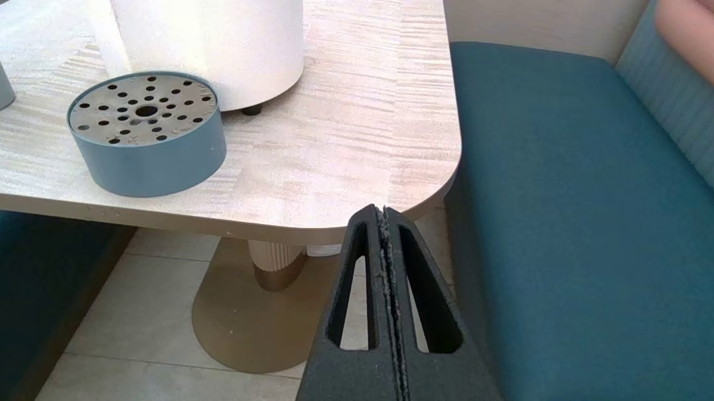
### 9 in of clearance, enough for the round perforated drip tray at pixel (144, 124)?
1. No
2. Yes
2

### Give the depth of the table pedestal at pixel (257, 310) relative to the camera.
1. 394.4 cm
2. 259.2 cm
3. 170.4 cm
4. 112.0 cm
4

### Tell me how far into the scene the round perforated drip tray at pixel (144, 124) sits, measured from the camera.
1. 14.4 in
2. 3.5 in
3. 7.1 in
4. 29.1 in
1

